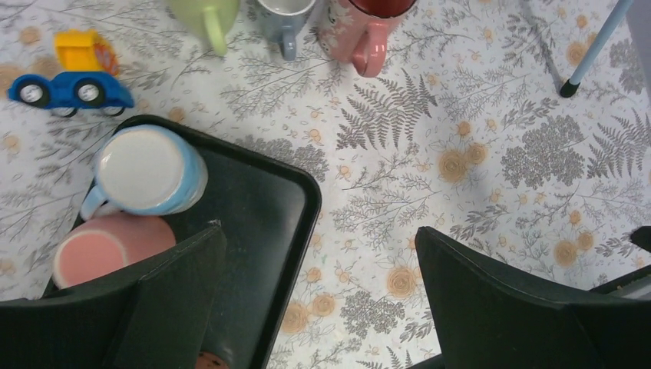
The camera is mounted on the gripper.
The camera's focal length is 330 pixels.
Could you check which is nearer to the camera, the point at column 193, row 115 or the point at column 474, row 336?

point at column 474, row 336

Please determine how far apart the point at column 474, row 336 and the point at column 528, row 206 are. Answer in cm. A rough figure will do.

46

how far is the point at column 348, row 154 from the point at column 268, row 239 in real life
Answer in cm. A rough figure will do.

15

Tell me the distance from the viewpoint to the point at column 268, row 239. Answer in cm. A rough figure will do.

40

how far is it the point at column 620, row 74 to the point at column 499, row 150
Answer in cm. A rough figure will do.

26

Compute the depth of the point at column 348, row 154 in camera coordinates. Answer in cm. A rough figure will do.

43

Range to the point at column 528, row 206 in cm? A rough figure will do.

47

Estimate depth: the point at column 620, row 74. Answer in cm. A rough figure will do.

52

